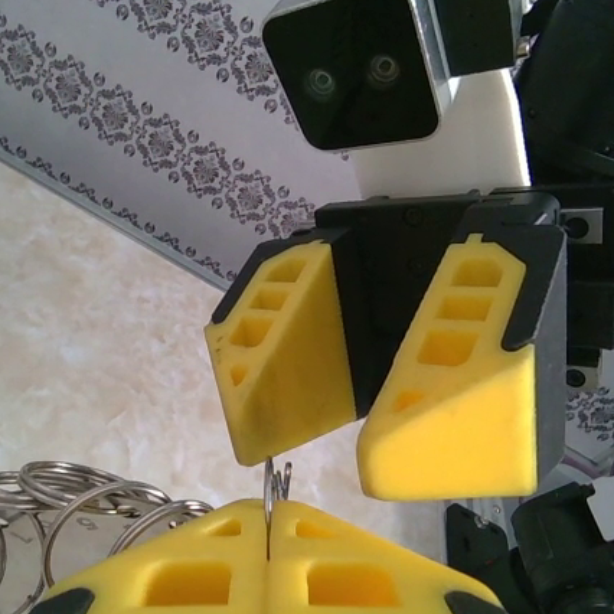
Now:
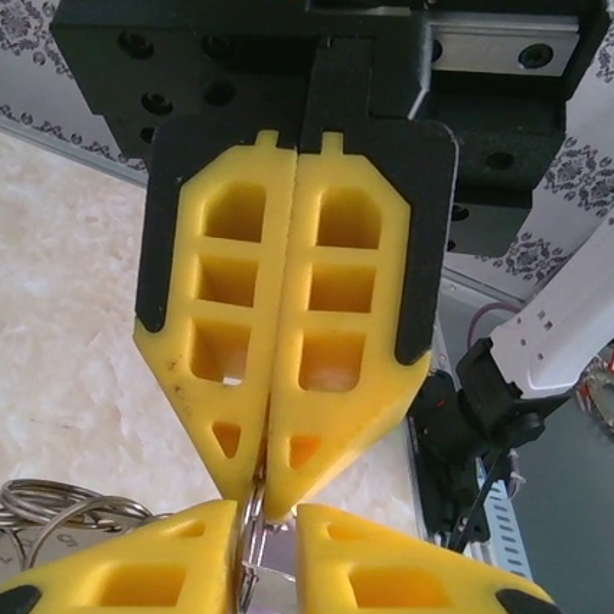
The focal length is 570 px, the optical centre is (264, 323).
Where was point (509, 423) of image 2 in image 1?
[568, 593]
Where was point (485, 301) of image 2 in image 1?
hidden
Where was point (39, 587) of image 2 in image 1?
on the gripper
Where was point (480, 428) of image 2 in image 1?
[531, 595]
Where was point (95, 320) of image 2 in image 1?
[123, 399]
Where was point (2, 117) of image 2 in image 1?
[85, 198]
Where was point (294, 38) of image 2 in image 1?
moved
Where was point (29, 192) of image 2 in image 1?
[90, 265]
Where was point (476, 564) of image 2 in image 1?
on the gripper
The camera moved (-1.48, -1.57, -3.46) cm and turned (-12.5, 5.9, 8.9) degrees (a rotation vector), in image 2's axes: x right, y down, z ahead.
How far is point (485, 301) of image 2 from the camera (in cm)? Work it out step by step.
In image 1: hidden, so can't triangulate
Estimated depth ≈ 82.2 cm
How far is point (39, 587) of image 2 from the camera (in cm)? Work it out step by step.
In image 1: it moves with the camera, so can't triangulate
Estimated depth ≈ 6.5 cm
